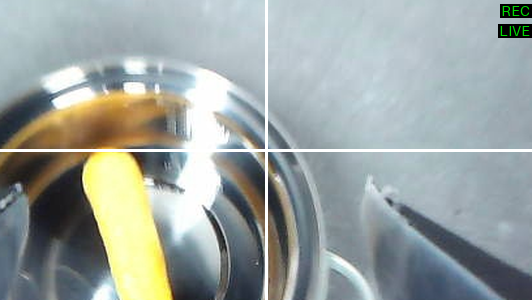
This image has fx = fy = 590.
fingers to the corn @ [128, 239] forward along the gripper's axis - 0.223 metres
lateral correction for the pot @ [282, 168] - 0.048 metres right
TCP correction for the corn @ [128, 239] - 0.052 metres left; 0.162 metres down
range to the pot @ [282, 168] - 0.377 metres
